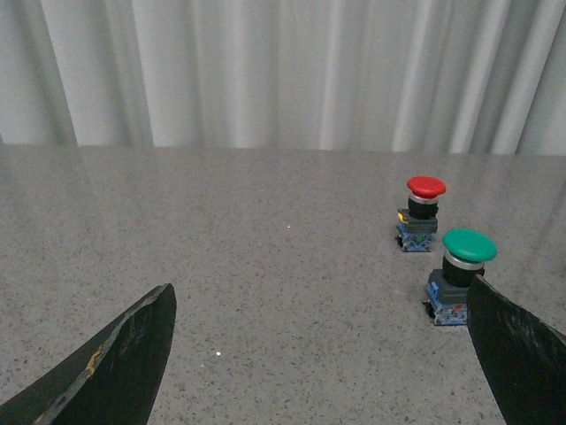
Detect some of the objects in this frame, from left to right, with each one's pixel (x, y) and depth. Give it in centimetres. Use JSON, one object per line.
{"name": "red push button", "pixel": [424, 187], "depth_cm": 35.4}
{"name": "green push button", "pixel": [471, 246], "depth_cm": 26.2}

